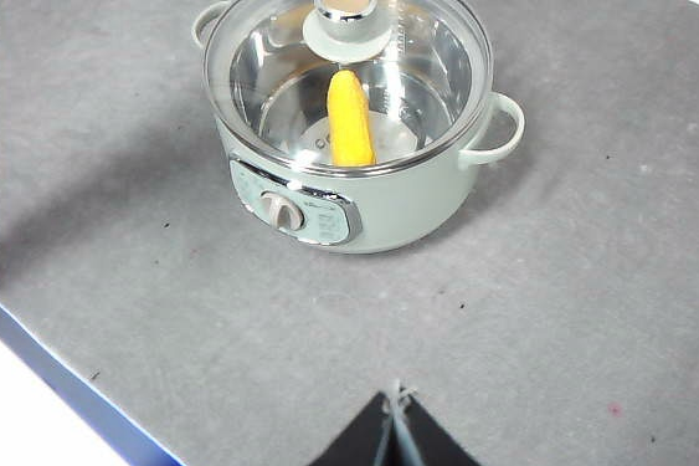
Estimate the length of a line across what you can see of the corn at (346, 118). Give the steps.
Actual size ≈ 3.8 cm
Endpoints: (330, 121), (369, 115)
Size in the image = √((369 − 330)² + (121 − 115)²) = 39 px
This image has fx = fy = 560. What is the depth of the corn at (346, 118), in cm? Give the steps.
Distance from the camera = focal length × actual size ÷ size in the image = 560 × 3.8 ÷ 39 = 54.6 cm
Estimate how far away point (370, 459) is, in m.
0.10
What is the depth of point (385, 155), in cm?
56.0
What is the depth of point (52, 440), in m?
0.47
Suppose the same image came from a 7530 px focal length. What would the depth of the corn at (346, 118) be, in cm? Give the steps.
Distance from the camera = focal length × actual size ÷ size in the image = 7530 × 3.8 ÷ 39 = 733.7 cm
